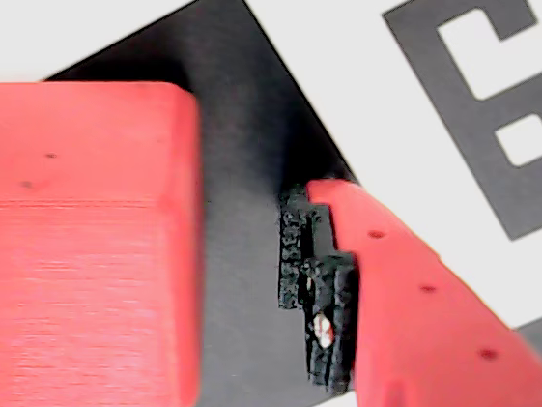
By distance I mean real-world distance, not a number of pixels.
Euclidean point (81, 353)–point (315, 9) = 55 mm
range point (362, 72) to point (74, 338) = 53 mm
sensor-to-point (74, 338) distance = 79 mm
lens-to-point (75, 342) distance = 79 mm
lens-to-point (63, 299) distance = 76 mm
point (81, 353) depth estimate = 80 mm
